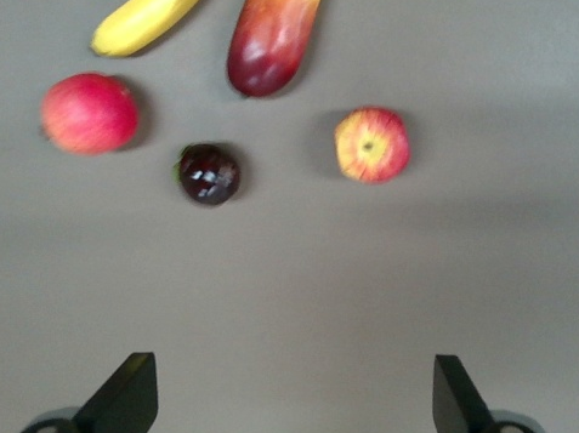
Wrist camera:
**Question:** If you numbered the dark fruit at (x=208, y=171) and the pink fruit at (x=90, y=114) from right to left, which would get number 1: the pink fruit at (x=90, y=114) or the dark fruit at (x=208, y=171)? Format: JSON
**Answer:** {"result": "the dark fruit"}

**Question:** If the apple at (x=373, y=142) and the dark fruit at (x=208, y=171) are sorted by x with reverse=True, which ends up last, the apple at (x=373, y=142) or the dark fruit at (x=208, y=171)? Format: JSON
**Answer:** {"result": "the dark fruit"}

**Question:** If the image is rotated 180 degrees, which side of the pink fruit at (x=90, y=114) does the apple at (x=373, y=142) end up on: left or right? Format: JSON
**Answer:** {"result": "left"}

